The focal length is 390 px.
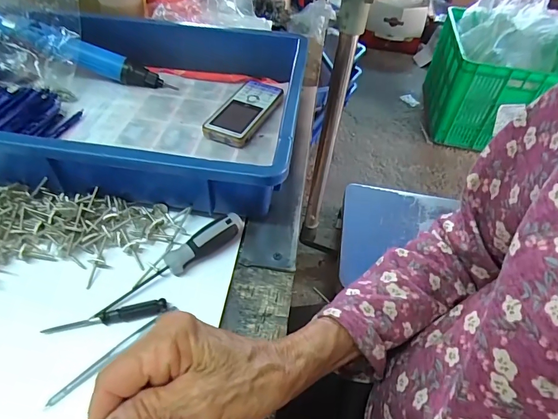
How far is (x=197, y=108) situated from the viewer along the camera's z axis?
1.705 feet

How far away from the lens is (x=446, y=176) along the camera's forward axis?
1.526m

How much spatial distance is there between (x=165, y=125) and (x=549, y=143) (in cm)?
40.7

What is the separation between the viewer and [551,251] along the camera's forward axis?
17.7 centimetres

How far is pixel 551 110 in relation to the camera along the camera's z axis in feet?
0.745

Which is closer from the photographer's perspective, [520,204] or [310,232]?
[520,204]

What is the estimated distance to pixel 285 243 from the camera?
368 millimetres

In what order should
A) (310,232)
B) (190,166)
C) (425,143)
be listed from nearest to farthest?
(190,166) → (310,232) → (425,143)

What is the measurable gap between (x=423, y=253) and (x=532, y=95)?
1528 millimetres

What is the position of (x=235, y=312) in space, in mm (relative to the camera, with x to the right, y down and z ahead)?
(-36, 85, 322)

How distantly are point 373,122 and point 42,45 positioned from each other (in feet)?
5.116

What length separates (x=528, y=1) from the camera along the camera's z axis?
1.732 m

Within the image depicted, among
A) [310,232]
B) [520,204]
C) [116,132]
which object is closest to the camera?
[520,204]

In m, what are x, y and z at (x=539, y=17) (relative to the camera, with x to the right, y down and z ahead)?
(1.096, -0.807, 1.627)

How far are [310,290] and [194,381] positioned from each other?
3.154 feet

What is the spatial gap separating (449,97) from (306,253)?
0.895m

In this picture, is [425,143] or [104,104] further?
[425,143]

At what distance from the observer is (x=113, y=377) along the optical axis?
0.623 feet

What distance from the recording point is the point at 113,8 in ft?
1.964

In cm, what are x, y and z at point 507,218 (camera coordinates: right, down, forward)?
(14.6, 0.6, 24.7)

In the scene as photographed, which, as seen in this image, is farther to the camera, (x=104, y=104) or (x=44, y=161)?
(x=104, y=104)

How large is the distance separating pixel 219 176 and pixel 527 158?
22.3cm

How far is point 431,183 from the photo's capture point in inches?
58.97
